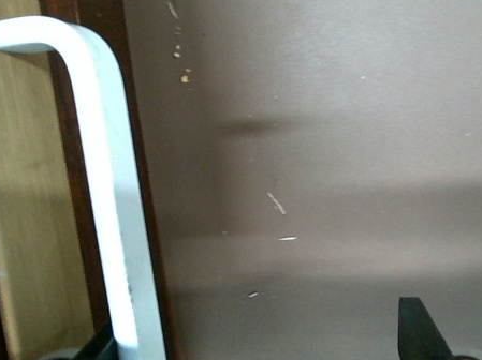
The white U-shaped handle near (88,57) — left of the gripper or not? Yes.
